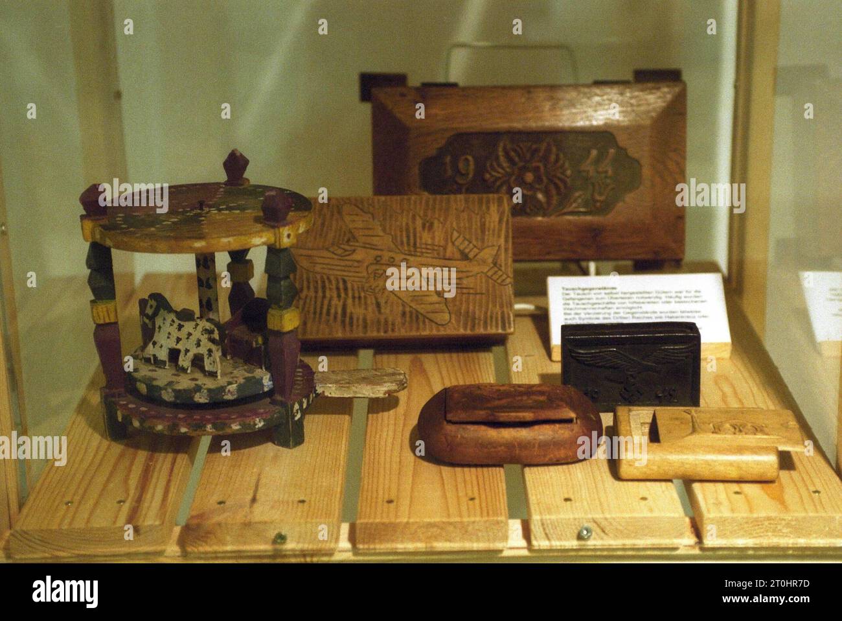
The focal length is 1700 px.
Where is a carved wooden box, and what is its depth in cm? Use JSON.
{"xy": [546, 160], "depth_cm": 149.4}
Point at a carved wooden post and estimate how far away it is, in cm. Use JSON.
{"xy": [104, 310], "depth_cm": 122.5}
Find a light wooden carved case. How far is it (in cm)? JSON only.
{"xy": [412, 244], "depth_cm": 139.7}
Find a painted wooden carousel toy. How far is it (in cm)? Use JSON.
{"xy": [203, 346], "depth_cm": 124.1}
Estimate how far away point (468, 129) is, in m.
1.482
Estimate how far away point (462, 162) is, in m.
1.486
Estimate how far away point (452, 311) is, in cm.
139.7
